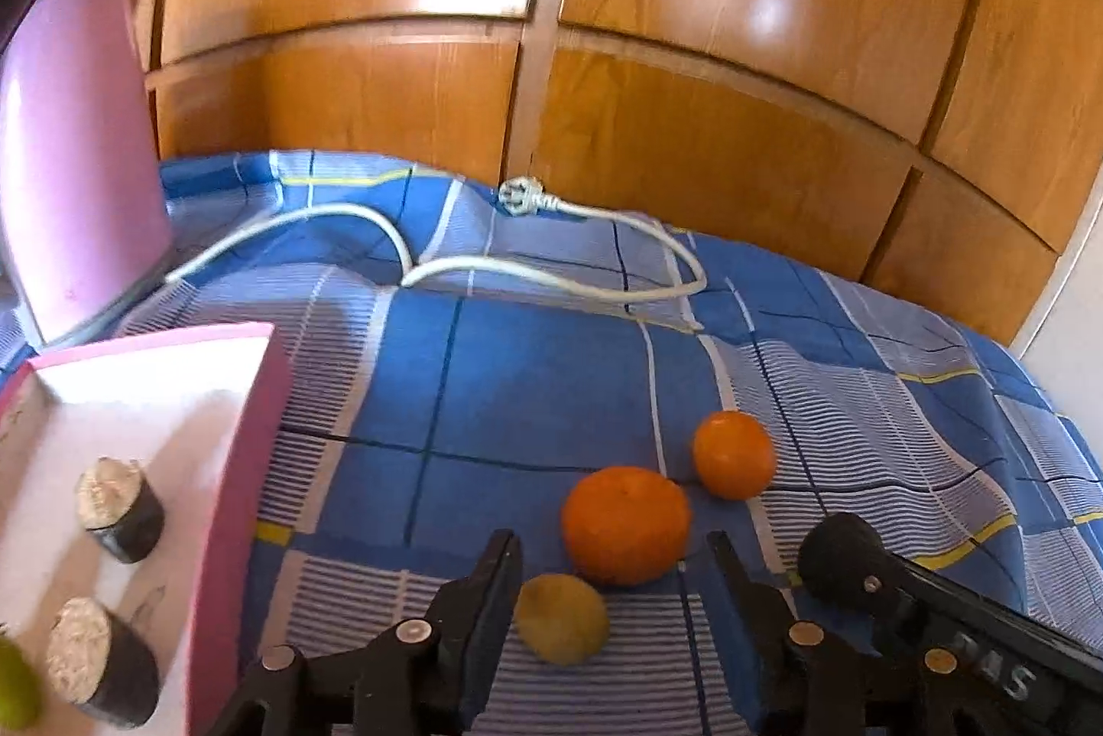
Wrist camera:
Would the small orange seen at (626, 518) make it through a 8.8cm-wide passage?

yes

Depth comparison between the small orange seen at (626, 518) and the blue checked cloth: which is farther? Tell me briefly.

The blue checked cloth is farther.

